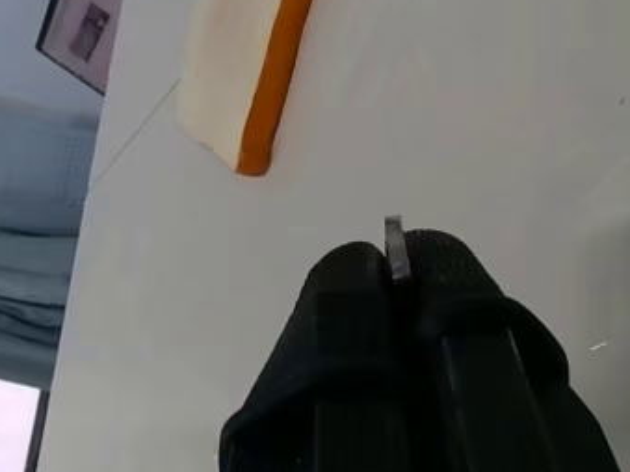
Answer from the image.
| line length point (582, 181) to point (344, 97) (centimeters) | 11.0 |
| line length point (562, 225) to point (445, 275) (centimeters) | 6.5 |
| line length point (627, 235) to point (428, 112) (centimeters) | 7.3 |
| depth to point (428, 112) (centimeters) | 18.4 |
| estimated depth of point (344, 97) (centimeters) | 23.0 |
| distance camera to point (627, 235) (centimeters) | 12.2 |
